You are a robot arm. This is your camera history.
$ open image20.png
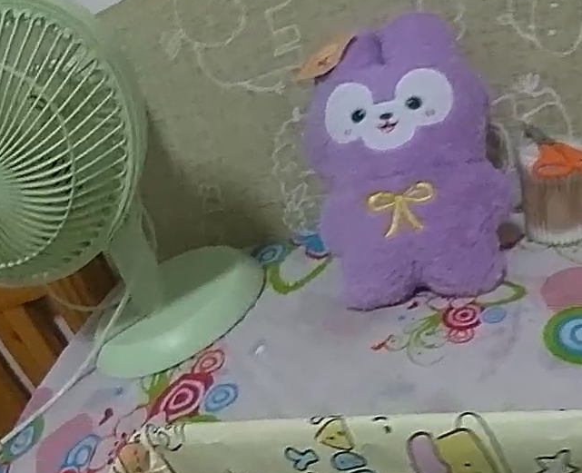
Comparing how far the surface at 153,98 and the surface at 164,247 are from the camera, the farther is the surface at 164,247.
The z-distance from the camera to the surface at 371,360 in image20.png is 35.1 cm.
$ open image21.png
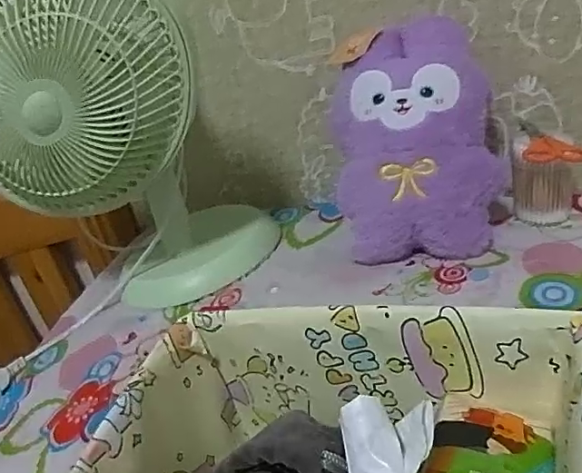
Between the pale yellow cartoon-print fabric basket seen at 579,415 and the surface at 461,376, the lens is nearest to the pale yellow cartoon-print fabric basket seen at 579,415.
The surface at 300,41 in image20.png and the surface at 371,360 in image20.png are 28.2 cm apart.
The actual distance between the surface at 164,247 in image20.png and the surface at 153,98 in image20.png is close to 16.8 cm.
